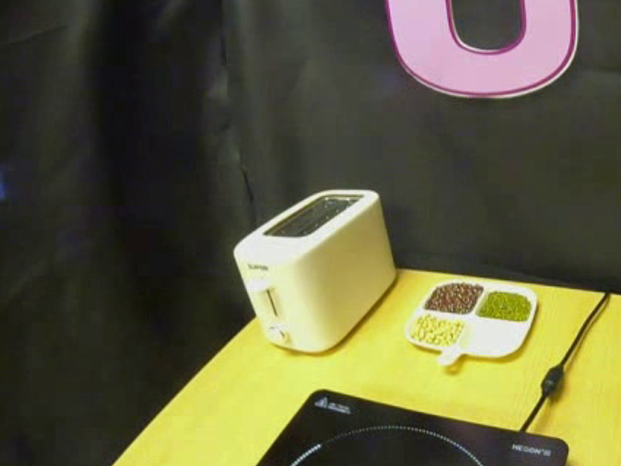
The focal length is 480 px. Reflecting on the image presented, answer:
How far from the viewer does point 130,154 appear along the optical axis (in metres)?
0.685

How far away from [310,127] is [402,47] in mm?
197

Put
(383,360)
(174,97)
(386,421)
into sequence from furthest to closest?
(174,97) → (383,360) → (386,421)

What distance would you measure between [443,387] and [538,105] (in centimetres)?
37.0

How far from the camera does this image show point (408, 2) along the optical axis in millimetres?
522

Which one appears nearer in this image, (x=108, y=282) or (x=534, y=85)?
(x=534, y=85)

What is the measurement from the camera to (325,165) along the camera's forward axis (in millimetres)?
700

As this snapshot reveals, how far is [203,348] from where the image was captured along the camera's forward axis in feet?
2.600

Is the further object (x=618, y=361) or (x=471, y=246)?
(x=471, y=246)

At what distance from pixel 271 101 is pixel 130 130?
0.225 meters

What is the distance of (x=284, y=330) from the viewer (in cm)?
53.7

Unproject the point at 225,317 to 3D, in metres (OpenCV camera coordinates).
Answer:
(-0.159, 0.162, 0.828)

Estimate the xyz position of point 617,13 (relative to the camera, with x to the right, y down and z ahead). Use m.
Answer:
(0.280, -0.287, 0.370)

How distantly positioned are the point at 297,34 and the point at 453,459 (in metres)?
0.645

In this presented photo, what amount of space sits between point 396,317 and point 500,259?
16.6 centimetres

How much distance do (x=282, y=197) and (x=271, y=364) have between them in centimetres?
33.6

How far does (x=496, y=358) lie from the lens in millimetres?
444

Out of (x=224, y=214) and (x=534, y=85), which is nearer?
(x=534, y=85)

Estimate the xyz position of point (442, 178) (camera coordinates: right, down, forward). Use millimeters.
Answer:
(166, -82, 589)

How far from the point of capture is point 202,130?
77.5 centimetres

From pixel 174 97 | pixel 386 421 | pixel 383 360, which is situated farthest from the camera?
pixel 174 97

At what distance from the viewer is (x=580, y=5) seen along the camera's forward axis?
392 millimetres

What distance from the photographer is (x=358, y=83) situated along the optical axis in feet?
2.030
